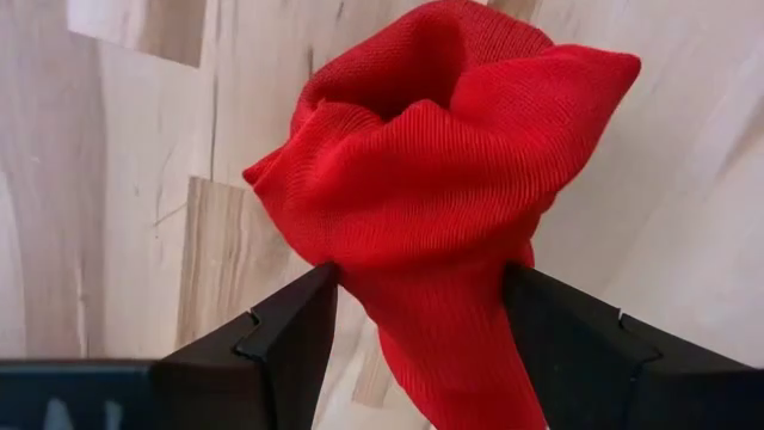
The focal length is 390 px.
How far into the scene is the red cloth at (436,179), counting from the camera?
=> Around 0.090 m.
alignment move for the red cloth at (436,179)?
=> It needs 0.002 m right and 0.033 m up.
